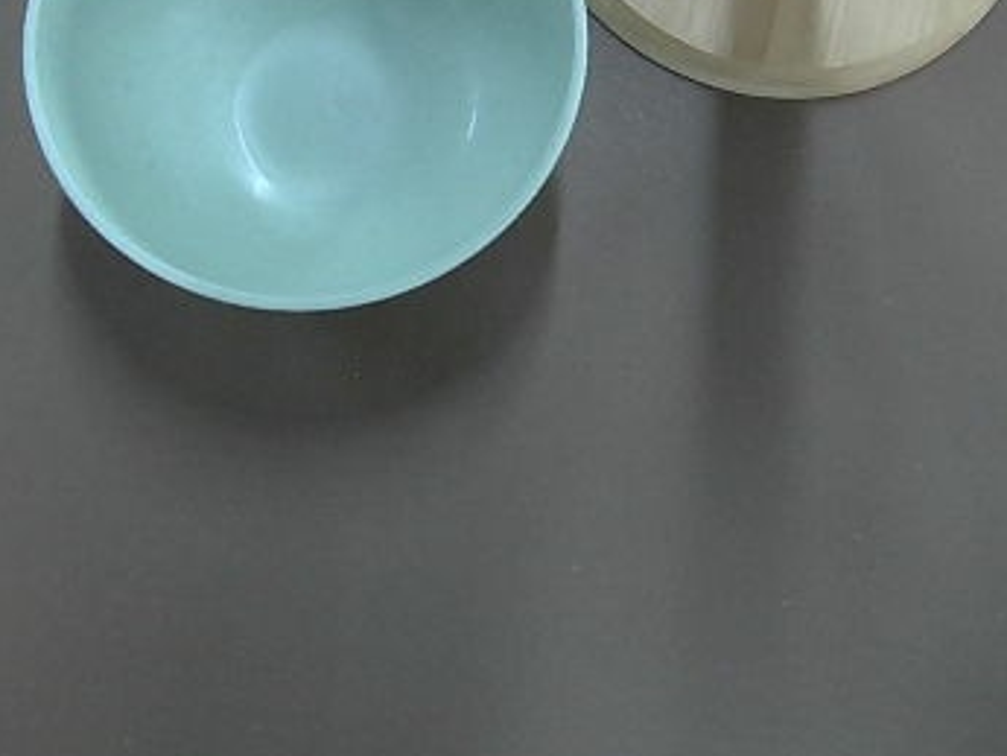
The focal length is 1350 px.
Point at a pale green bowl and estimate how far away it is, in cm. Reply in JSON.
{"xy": [305, 27], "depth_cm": 37.0}
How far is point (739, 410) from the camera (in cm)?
36.4
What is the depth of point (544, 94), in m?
0.334
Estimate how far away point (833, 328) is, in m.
0.370
